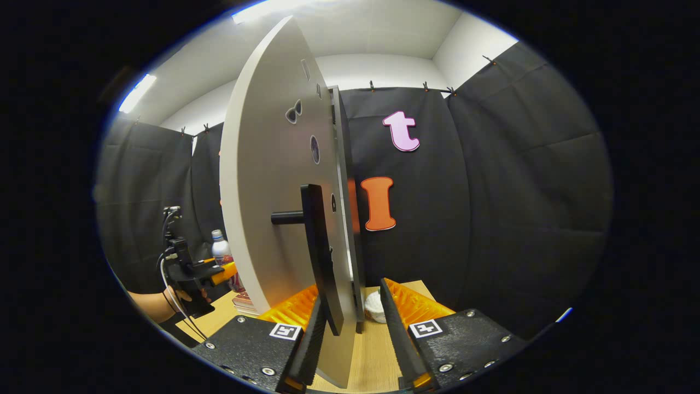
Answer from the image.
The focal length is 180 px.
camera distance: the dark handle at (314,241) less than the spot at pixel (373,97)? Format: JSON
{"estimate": true}
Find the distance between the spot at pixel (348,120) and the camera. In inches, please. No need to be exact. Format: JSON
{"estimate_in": 28}
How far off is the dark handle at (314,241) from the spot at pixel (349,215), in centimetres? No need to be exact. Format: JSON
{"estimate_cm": 24}
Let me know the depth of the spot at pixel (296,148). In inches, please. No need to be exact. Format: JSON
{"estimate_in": 6}
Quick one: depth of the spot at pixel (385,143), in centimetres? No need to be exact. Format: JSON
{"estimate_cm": 71}
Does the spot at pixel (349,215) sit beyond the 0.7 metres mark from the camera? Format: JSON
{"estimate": false}
